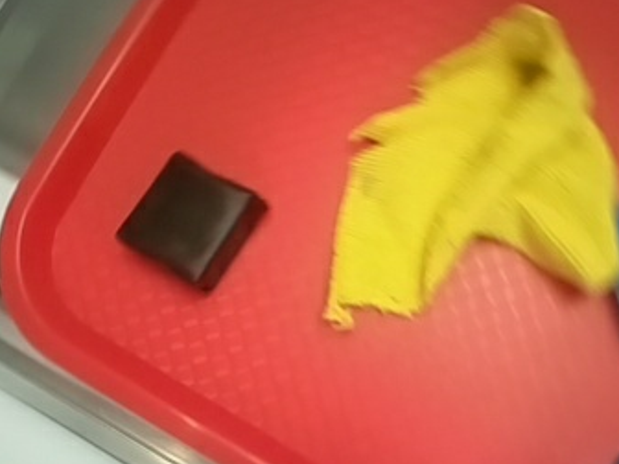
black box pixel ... (192, 218)
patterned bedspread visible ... False
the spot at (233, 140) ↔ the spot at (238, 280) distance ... 6.3 cm
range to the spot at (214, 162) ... 28.1 cm
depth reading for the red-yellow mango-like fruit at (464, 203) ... Not in the image
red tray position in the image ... (430, 407)
